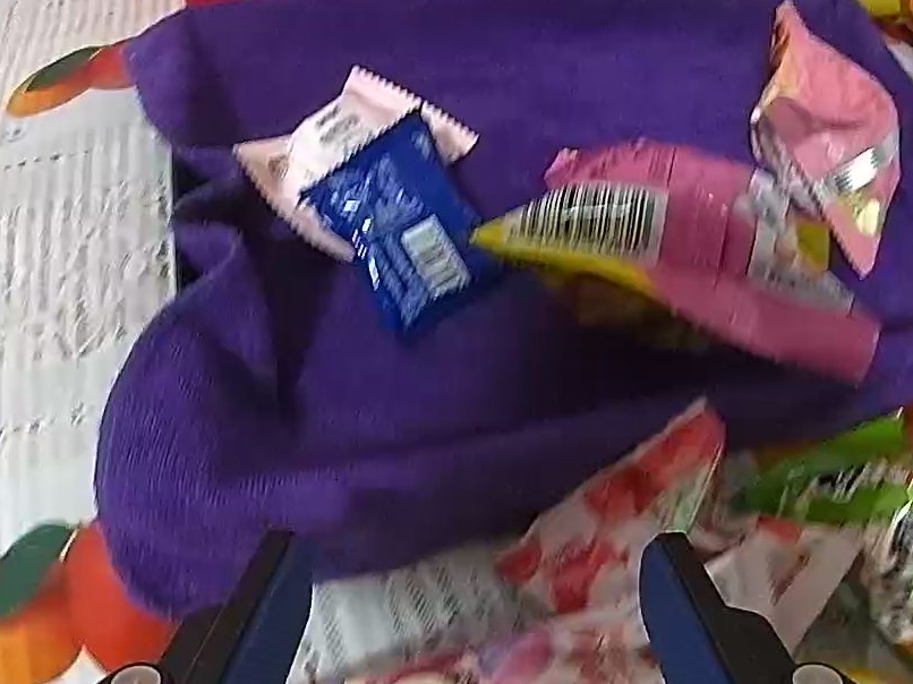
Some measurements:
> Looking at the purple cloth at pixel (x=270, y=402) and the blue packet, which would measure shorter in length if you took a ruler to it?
blue packet
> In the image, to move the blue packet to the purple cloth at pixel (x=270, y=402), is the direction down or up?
down
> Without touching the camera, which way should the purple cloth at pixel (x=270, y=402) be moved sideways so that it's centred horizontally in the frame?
right
